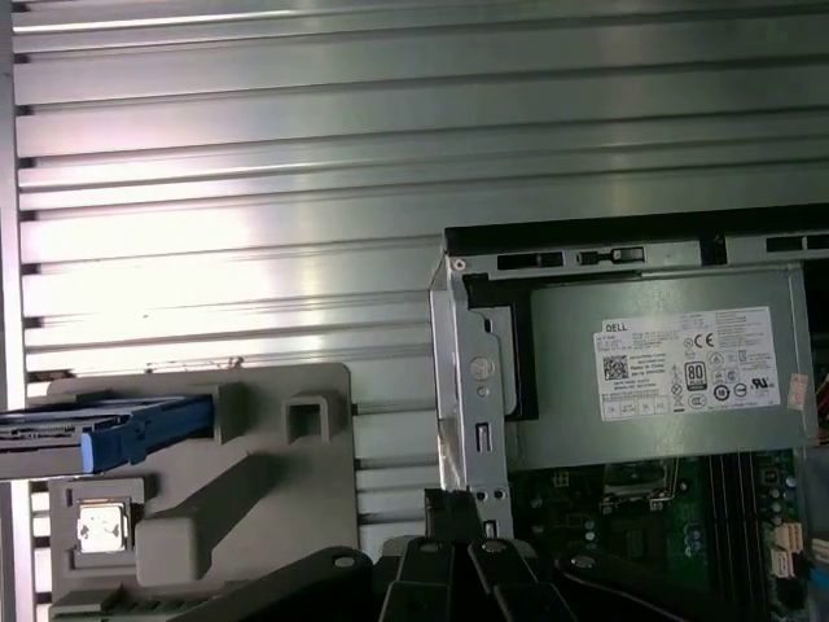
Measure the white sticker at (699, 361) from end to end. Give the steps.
Real span ≈ 7.7 cm
Edges: (597, 371), (774, 355)
Span in pixels = √((774 − 597)² + (371 − 355)²) = 178 px
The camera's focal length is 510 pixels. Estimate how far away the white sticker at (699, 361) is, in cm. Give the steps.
Depth = focal length × real span / span in pixels = 510 × 7.7 / 178 = 22.1 cm
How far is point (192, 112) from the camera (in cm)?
38.2
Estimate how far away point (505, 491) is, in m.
0.20
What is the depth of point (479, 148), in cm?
38.2
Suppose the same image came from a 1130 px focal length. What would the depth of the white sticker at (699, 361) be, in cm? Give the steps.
Depth = focal length × real span / span in pixels = 1130 × 7.7 / 178 = 48.9 cm
